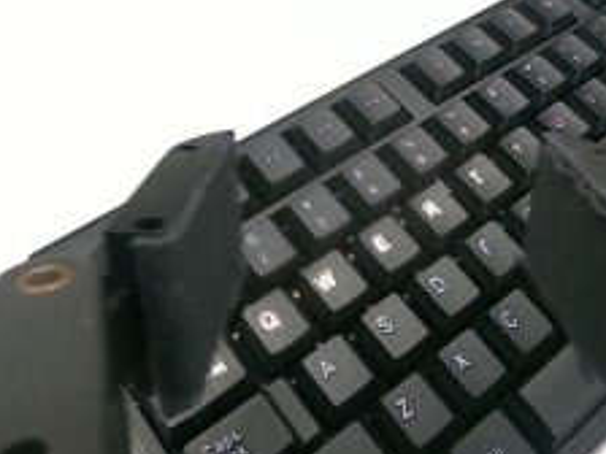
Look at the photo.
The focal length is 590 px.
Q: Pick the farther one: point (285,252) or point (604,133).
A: point (604,133)
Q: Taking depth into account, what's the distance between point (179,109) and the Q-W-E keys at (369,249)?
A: 0.090 m
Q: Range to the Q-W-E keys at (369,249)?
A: 0.158 m
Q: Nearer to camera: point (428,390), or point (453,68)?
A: point (428,390)
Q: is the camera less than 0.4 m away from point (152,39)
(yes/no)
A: yes
